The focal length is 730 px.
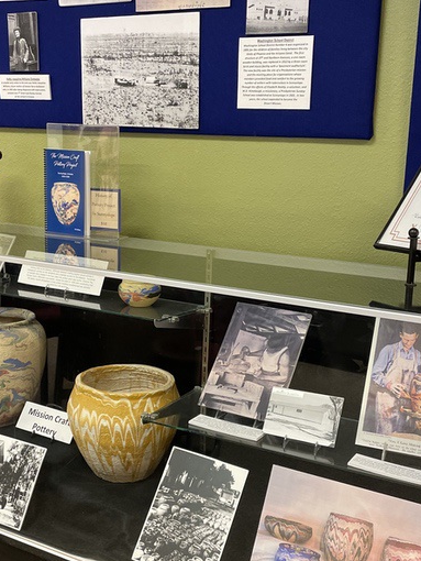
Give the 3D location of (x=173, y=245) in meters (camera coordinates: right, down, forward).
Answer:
(-0.10, -0.09, 1.99)

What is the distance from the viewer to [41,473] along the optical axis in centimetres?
194

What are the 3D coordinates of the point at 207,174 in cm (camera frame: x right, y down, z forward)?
(-1, -31, 211)

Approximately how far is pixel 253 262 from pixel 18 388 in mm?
766

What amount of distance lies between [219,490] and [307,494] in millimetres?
209

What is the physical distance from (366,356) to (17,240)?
1060 mm

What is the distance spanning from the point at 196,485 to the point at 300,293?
22.3 inches

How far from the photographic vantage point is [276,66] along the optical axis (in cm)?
194

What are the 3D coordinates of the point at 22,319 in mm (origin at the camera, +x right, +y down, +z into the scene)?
(-524, 109, 2034)

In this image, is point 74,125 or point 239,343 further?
point 74,125

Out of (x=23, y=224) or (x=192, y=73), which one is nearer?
(x=192, y=73)

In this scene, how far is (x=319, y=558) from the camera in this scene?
5.11 ft

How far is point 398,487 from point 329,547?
0.22 m

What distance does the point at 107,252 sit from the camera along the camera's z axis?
1.82 metres

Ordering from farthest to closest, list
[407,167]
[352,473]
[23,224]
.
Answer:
1. [23,224]
2. [407,167]
3. [352,473]

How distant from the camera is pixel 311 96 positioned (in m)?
1.91

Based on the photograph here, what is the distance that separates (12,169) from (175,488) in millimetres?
1255

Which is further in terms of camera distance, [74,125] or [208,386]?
[74,125]

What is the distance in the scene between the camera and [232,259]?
1787 millimetres

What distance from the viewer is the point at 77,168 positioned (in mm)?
2013

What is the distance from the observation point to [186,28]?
204 cm

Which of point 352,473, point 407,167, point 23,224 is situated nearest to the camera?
point 352,473

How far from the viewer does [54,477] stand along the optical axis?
195cm
